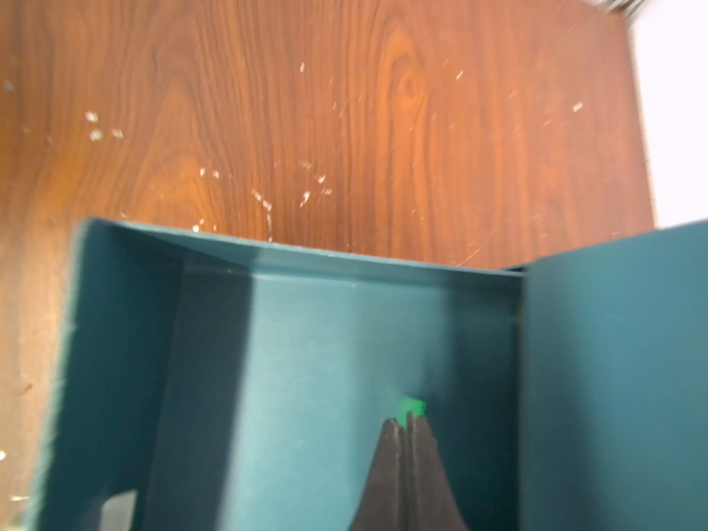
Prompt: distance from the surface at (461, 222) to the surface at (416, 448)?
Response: 273 mm

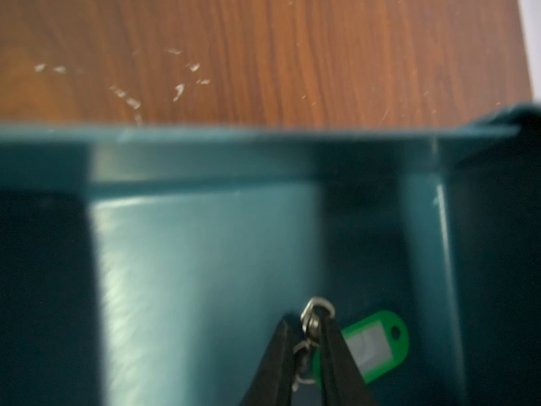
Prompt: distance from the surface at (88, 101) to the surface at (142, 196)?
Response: 111 mm

